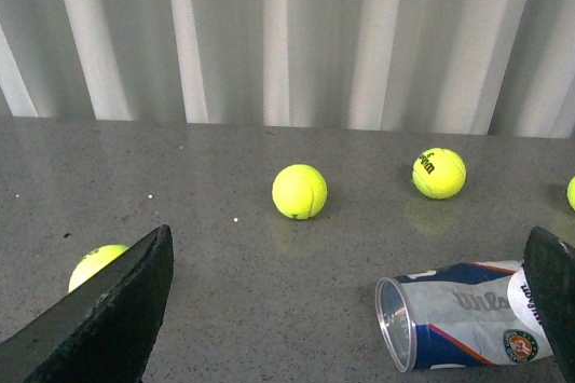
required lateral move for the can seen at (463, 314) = right
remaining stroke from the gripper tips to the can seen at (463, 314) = 13.8 cm
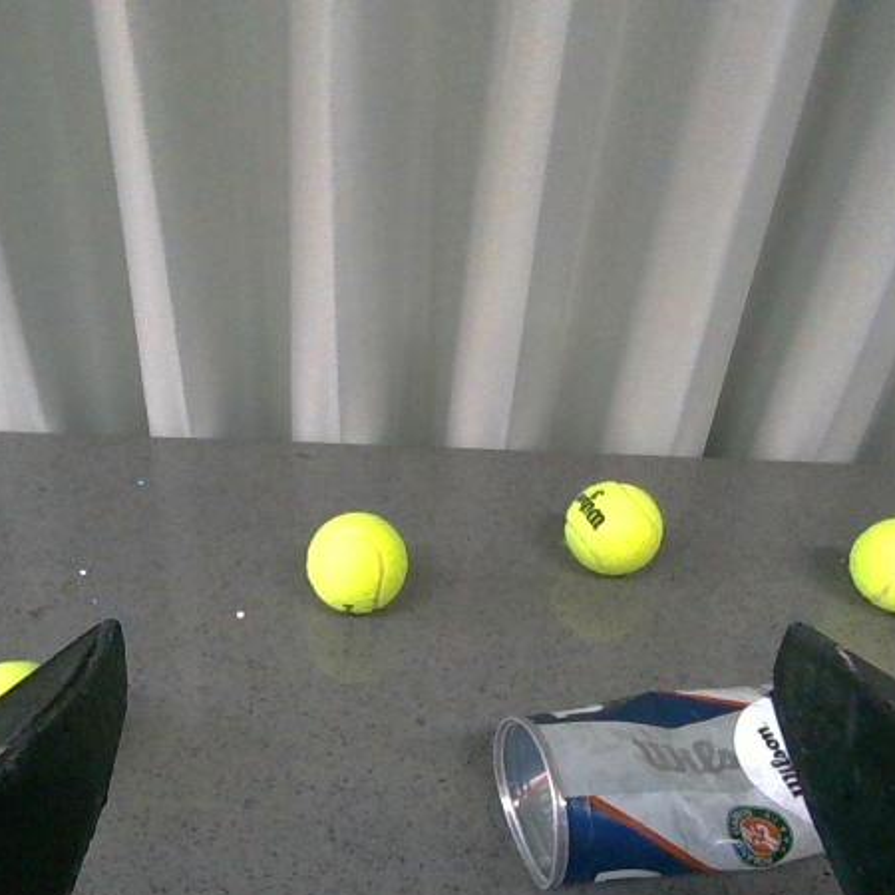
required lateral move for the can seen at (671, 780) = right
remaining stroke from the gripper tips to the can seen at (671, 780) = 14.0 cm
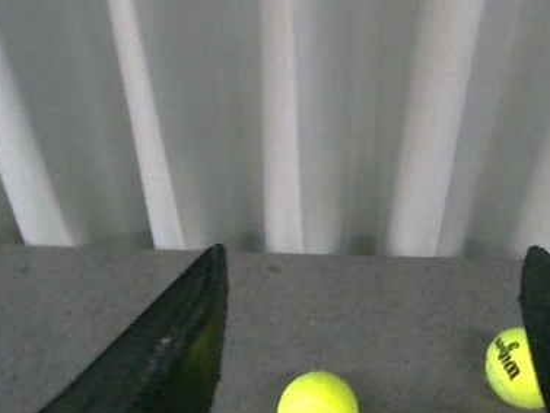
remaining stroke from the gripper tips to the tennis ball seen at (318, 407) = 21.4 cm
